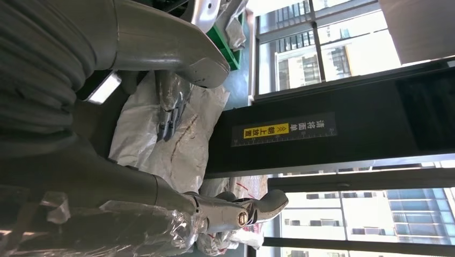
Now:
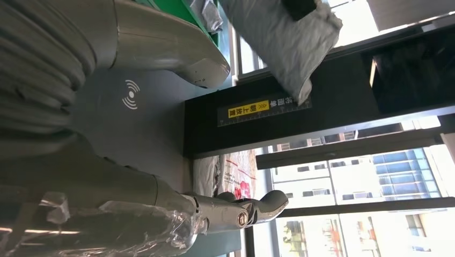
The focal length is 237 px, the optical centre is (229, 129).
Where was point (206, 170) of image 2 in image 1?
[214, 192]
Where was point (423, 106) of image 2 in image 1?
out of view
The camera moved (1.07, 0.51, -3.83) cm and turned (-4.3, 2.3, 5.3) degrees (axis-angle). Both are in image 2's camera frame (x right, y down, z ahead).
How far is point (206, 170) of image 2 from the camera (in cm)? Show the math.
Same point in image 1: (214, 192)
Lens distortion: small
Corrected for the turn = (214, 192) rotated by (4.3, -2.3, -5.3) degrees = (210, 175)
Shift in y = 175 − 170 = 5 px, too small to triangulate
Depth by eye ≈ 55.4 cm
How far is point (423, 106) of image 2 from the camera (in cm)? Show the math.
Same point in image 1: out of view, so can't triangulate
Depth by eye ≈ 38.6 cm
